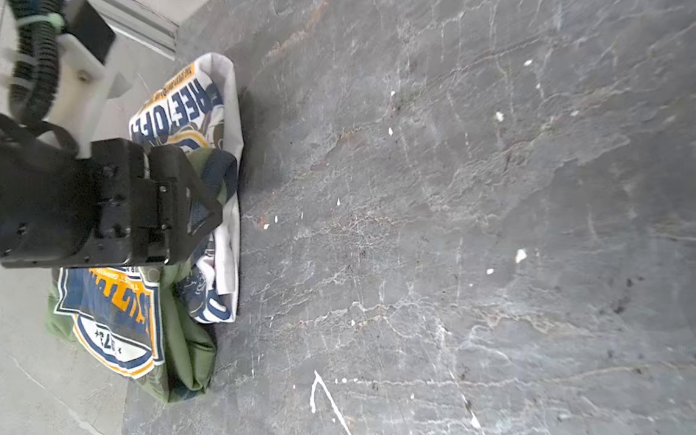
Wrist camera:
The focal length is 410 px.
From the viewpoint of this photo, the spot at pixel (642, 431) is 0.147 meters away.
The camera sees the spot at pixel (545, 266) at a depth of 0.184 meters.
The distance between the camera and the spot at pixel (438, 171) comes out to 0.236 meters.
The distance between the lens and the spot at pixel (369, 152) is 0.278 meters.
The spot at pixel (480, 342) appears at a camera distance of 0.198 meters.
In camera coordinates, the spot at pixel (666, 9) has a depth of 0.173 meters.
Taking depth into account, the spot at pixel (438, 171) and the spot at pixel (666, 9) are 0.115 meters apart.
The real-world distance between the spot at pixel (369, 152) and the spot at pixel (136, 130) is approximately 0.307 meters.
